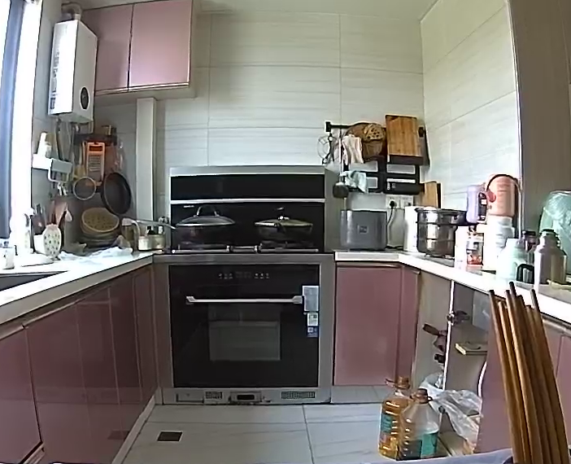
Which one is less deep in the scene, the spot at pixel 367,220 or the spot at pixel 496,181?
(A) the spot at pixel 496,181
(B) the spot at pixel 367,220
A
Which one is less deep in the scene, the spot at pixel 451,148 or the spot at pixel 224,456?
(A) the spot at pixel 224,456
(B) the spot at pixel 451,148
A
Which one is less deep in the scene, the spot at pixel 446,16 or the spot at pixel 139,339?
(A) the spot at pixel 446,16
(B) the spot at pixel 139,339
B
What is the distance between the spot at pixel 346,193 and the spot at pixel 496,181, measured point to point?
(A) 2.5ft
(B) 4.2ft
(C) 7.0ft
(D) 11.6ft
B
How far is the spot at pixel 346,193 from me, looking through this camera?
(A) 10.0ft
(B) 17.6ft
A
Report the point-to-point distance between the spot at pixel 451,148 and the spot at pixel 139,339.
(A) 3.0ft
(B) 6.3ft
B
